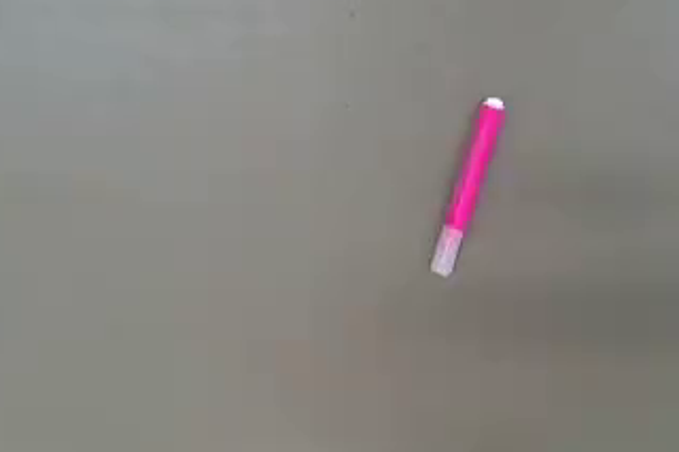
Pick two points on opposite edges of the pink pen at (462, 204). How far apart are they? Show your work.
Actual span ≈ 13.3 cm
Endpoints: (440, 275), (496, 99)
Span in pixels = √((496 - 440)² + (275 - 99)²) = 185 px
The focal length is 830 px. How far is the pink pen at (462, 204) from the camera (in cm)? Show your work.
Distance from the camera = focal length × actual span / span in pixels = 830 × 13.3 / 185 = 59.7 cm
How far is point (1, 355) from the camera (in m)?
0.636
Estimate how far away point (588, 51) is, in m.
0.583
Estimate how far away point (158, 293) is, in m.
0.623
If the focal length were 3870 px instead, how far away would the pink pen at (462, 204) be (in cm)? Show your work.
Distance from the camera = focal length × actual span / span in pixels = 3870 × 13.3 / 185 = 278.2 cm
